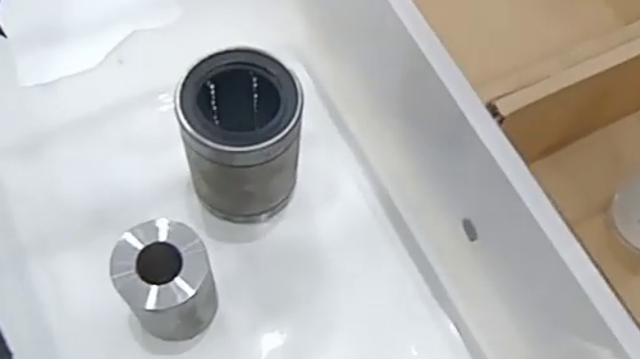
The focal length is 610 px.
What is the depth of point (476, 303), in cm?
27.2
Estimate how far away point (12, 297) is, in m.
0.281
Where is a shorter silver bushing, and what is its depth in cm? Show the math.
Location: (160, 261)
Edge pixels: (120, 295), (209, 266)
Size in pixels = sqrt((209 - 120)**2 + (295 - 266)**2) = 94 px
Physical size ~ 3.5 cm
Depth = focal length * physical size / size in pixels = 610 * 3.5 / 94 = 22.7 cm
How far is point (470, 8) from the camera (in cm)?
35.6
